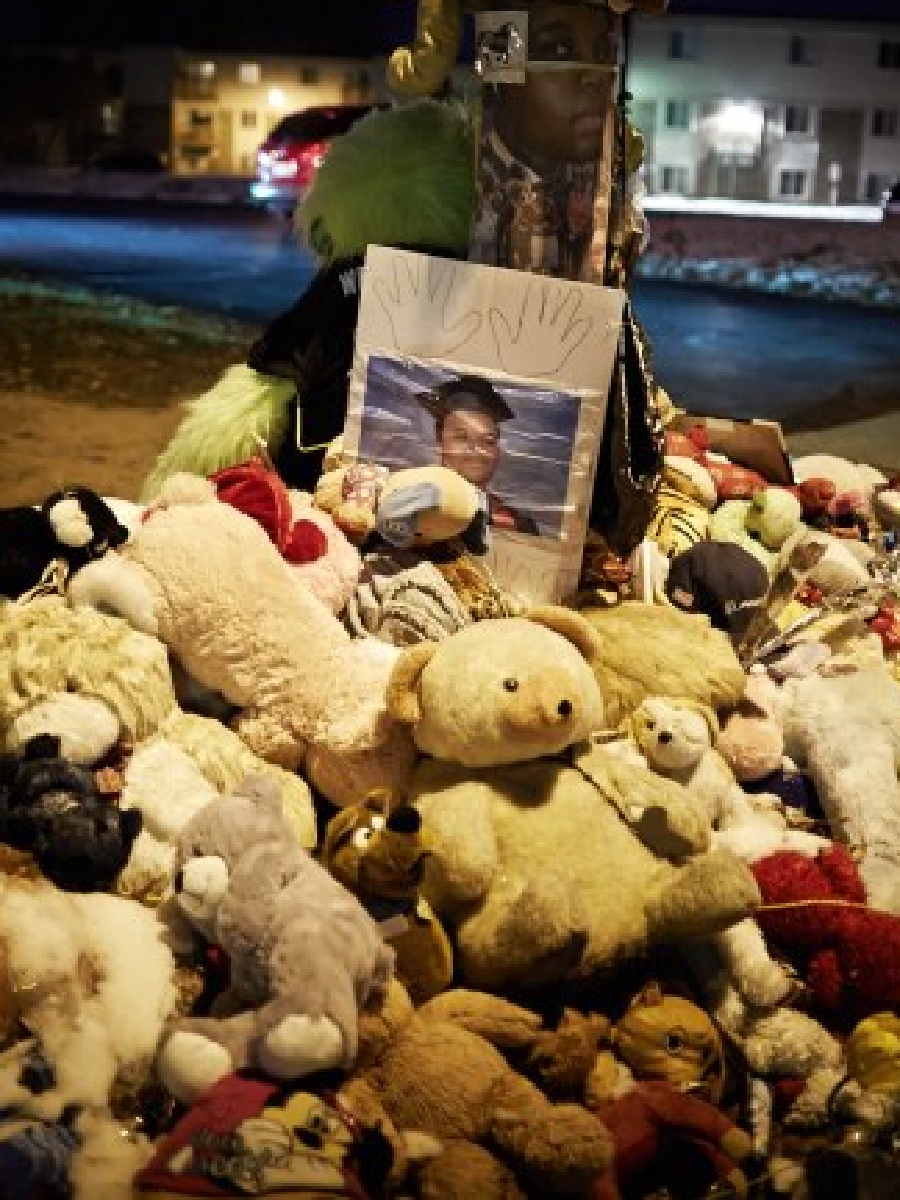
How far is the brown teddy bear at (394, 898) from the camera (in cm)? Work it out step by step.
Edges: (339, 811), (451, 984)
Actual size ~ 36.6 cm
Size in the image = sqrt((451 - 339)**2 + (984 - 811)**2) = 206 px
Focal length ~ 1280 px
Distance from the camera = focal length * actual size / size in the image = 1280 * 36.6 / 206 = 227.4 cm
